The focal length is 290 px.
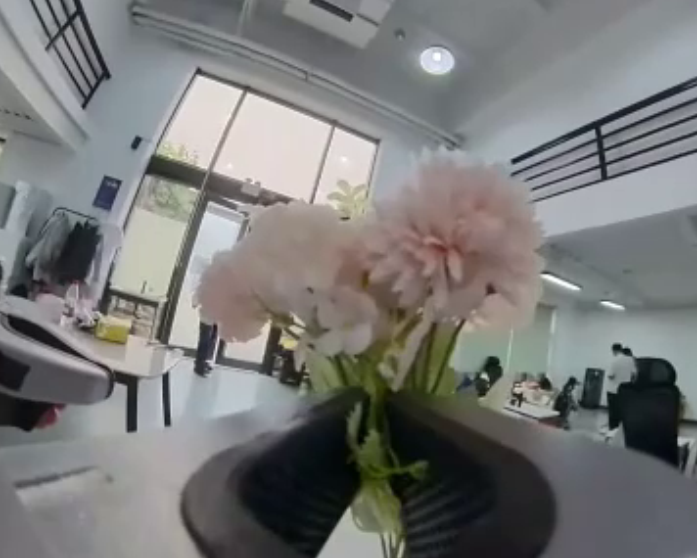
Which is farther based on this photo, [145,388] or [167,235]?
[167,235]

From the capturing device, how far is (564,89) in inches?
114.92

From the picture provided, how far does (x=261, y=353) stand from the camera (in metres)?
4.884

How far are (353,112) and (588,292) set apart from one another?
586.7 centimetres

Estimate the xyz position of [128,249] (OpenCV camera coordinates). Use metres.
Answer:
(-3.335, -0.367, 3.980)

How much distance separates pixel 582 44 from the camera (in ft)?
8.413

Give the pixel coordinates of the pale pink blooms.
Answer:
(378, 255)

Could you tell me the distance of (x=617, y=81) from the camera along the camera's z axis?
2.184 metres

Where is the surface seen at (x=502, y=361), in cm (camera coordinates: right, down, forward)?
(323.7, 182.6, 580.2)

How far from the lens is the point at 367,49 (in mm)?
4580

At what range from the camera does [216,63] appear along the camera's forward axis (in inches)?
164.60

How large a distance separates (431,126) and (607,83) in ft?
10.378

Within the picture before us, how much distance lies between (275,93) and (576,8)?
5.124 metres

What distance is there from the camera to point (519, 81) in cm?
366.7

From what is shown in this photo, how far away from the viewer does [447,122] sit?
17.592ft

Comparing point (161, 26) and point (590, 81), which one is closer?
point (590, 81)

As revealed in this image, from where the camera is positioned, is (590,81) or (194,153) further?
(194,153)

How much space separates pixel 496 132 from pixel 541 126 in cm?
94.5
